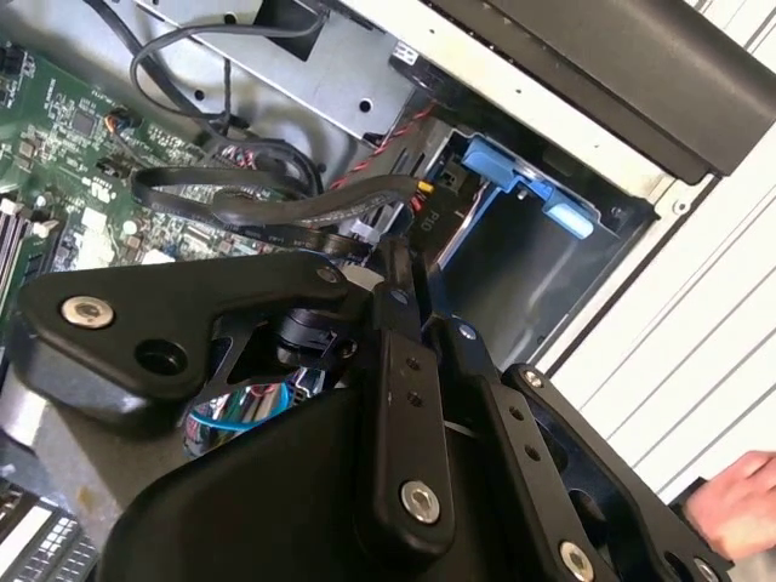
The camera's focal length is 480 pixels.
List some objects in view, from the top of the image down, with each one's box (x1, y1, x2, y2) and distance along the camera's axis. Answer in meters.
- green circuit board: [0, 38, 268, 338], 0.296 m
- blue plastic drive bracket: [462, 136, 597, 240], 0.147 m

